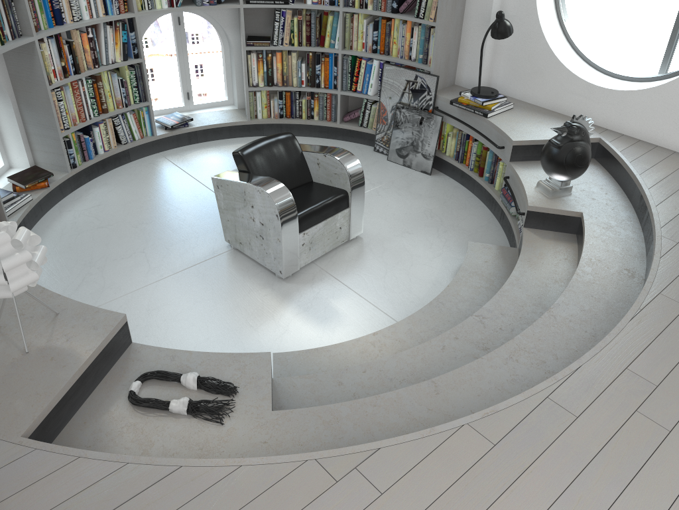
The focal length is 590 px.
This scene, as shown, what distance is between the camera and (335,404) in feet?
8.14

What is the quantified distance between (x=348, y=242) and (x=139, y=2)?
2730 mm

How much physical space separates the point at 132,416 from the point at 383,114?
153 inches

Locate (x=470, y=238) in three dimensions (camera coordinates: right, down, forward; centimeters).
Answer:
(101, 1, 452)

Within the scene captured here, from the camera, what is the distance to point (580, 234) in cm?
382

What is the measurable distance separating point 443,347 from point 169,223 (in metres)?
2.53

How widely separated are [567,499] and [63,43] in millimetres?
4660

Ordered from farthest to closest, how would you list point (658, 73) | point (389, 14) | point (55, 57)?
point (658, 73)
point (389, 14)
point (55, 57)

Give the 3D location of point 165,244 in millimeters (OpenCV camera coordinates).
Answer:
(-1289, 54, 4352)

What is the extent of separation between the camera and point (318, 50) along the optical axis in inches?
218

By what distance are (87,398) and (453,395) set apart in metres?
1.55

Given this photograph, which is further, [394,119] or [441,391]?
[394,119]

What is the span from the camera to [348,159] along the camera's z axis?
417 cm

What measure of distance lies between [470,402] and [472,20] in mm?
3638

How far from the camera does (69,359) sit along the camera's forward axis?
2421 mm

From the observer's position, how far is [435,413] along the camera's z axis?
2.45m

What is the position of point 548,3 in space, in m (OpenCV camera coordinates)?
(1.70, -1.90, 4.78)

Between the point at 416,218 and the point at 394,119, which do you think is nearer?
the point at 416,218

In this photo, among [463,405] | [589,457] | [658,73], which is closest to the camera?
[589,457]

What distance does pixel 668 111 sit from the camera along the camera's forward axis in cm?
423

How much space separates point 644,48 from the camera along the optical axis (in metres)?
21.0

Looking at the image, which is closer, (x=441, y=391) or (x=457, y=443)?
(x=457, y=443)

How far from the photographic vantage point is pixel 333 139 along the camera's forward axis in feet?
19.7
